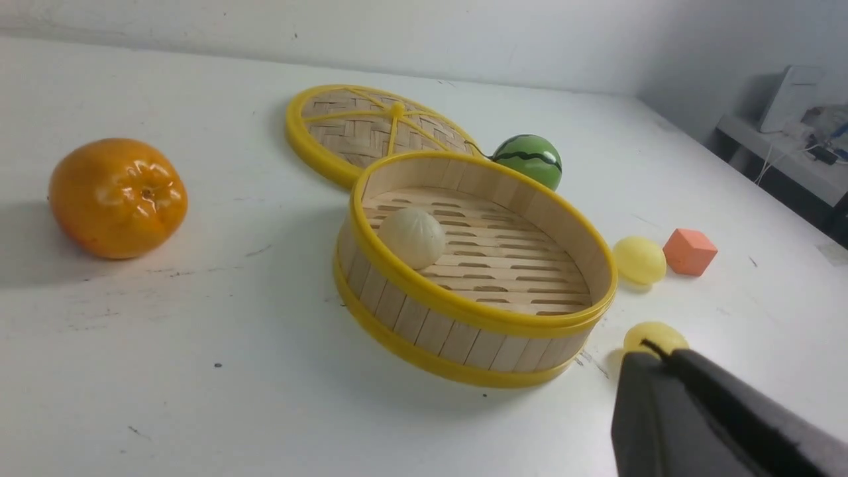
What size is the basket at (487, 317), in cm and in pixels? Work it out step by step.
Actual span: about 19.6 cm
Edge pixels: (349, 210), (590, 330)
Apparent span = sqrt((590 - 349)^2 + (330 - 210)^2) = 269 px
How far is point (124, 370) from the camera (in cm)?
34.4
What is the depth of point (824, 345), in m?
0.637
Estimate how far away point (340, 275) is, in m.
0.451
